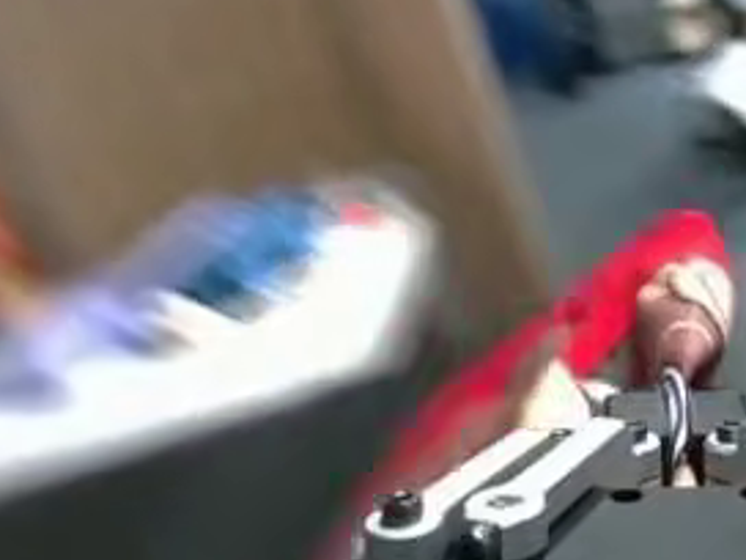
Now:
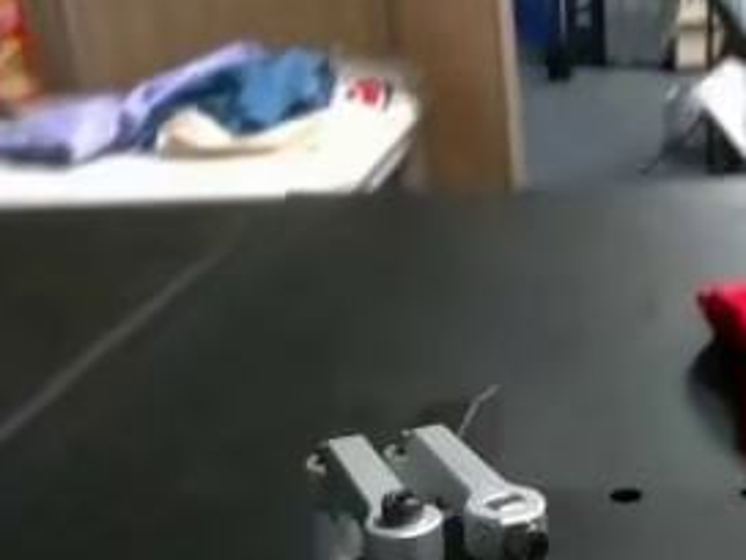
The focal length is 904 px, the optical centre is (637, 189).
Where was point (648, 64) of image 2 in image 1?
[651, 58]
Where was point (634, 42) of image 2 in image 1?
[631, 41]
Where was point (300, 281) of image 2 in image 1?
[305, 524]
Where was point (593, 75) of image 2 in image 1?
[597, 82]
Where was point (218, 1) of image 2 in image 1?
[192, 142]
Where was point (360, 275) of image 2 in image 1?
hidden
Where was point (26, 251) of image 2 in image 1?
[3, 543]
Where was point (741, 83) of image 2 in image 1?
out of view
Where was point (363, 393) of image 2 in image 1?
out of view
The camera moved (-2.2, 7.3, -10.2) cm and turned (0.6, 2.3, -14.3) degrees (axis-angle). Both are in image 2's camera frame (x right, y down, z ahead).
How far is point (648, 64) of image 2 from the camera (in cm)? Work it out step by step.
Same point in image 1: (651, 58)
Lens distortion: small
Corrected for the turn = (651, 58) rotated by (-0.6, -2.3, 14.3) degrees = (646, 71)
Shift in y = 71 - 64 = 7 px, too small to triangulate
Estimated depth: about 672.5 cm
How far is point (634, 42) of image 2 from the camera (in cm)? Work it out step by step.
Same point in image 1: (631, 41)
Lens distortion: small
Corrected for the turn = (631, 41) rotated by (-0.6, -2.3, 14.3) degrees = (631, 49)
Shift in y = 49 - 42 = 7 px, too small to triangulate
Estimated depth: about 667.7 cm
